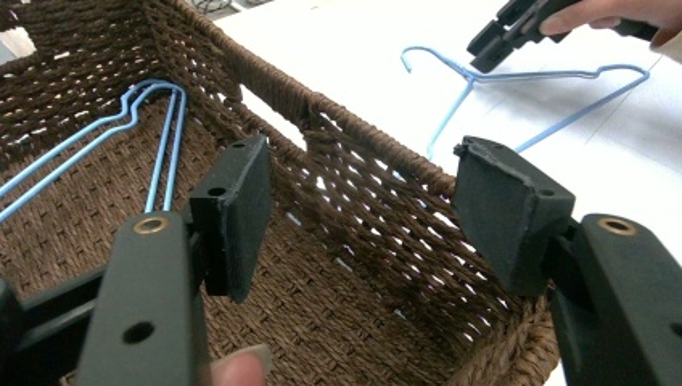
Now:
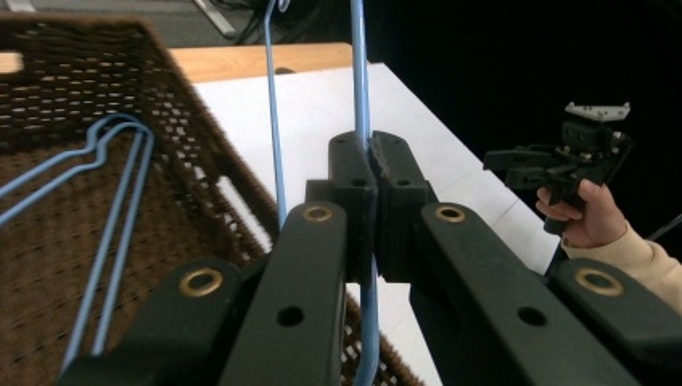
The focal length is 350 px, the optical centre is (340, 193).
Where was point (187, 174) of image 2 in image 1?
[213, 107]
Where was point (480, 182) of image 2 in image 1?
[595, 45]
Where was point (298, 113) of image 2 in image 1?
[338, 37]
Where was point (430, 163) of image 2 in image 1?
hidden
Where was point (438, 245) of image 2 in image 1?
on the gripper
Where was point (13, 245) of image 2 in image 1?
[74, 214]
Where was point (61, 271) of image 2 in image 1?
[117, 229]
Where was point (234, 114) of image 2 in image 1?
[268, 57]
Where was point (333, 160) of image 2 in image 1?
moved
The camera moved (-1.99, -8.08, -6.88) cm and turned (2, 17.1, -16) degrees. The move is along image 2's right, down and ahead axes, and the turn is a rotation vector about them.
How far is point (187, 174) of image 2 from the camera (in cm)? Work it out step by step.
Same point in image 1: (213, 107)
Lens distortion: small
Without the rotation = (213, 107) rotated by (-2, -17.1, 16) degrees = (114, 55)
Parallax in y = 55 − 174 = -119 px
Pixels from centre = 55 − 193 = -138 px
Depth = (focal length × move down − pixels from centre × move ahead) ÷ parallax = (350 × (-8.08) − (-138) × (-6.88)) ÷ (-119) = (-2828 − 949.44) ÷ (-119) = -3777.44 ÷ (-119) = 31.7 cm
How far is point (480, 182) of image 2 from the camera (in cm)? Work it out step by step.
Same point in image 1: (595, 45)
Lens distortion: small
Without the rotation = (595, 45) rotated by (-2, -17.1, 16) degrees = (482, 131)
Parallax in y = 131 − 182 = -51 px
Pixels from centre = 131 − 193 = -62 px
Depth = (focal length × move down − pixels from centre × move ahead) ÷ parallax = (350 × (-8.08) − (-62) × (-6.88)) ÷ (-51) = (-2828 − 426.56) ÷ (-51) = -3254.56 ÷ (-51) = 63.8 cm
